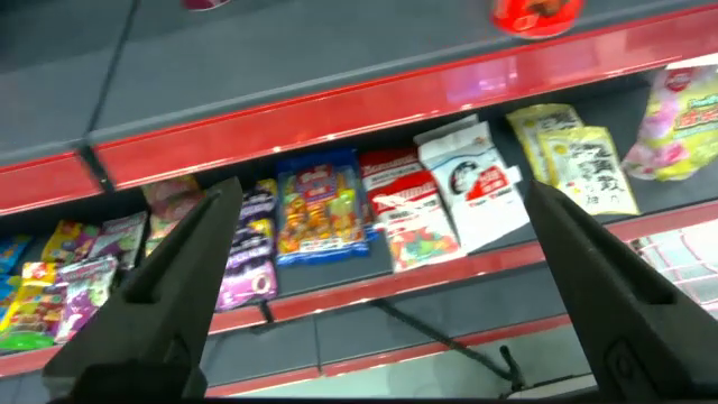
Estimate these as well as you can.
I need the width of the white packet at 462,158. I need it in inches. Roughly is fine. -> My estimate is 5 inches.
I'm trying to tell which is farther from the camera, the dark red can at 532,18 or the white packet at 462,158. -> The white packet lies farther out.
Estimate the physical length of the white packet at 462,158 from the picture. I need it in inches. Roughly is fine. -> About 8 inches.
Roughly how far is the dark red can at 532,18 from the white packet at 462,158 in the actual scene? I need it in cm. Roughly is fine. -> Looks like 40 centimetres.
